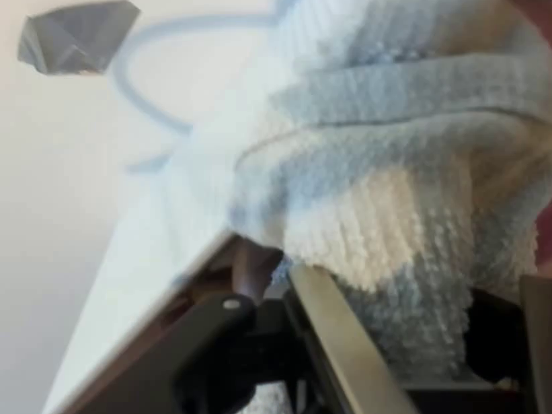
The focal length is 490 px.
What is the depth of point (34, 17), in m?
0.279
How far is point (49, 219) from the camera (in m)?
0.361
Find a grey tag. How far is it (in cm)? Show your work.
Position in the image: (78, 36)
Edges: (19, 39), (127, 36)
Size in pixels = √((127 − 19)² + (39 − 36)²) = 108 px
Real size ≈ 6.2 cm
Distance from the camera = focal length × real size ÷ size in pixels = 490 × 6.2 ÷ 108 = 28.1 cm
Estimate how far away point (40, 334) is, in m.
0.435
